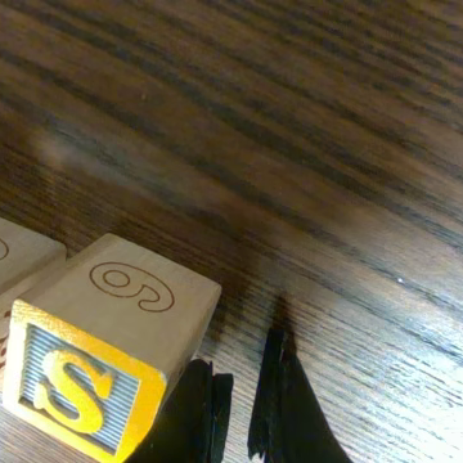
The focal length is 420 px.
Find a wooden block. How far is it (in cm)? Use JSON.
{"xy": [109, 322], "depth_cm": 7.4}
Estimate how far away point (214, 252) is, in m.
0.092
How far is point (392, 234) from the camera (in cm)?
7.9
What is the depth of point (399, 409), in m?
0.092
